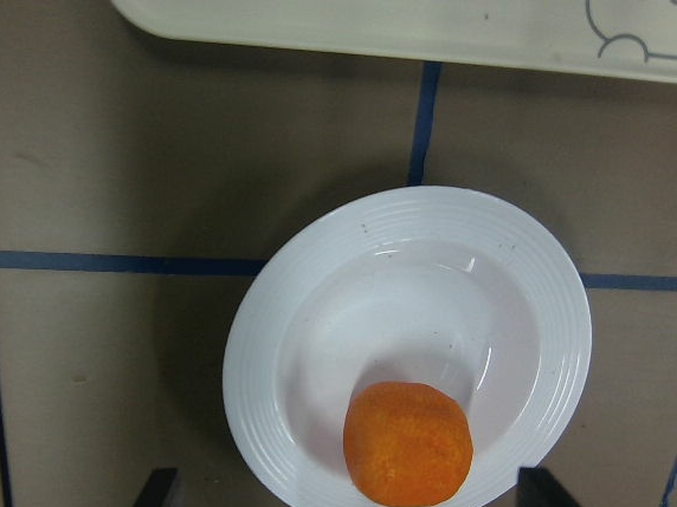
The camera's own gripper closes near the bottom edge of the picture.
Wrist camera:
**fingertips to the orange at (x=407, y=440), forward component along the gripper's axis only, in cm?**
Approx. 13.2 cm

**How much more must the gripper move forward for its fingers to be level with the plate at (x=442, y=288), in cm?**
Approx. 17.5 cm

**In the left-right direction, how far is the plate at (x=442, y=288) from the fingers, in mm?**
Right by 70 mm

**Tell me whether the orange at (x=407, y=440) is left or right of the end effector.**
Right

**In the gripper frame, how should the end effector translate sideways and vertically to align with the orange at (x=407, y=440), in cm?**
Right by 4.4 cm; down by 4.1 cm

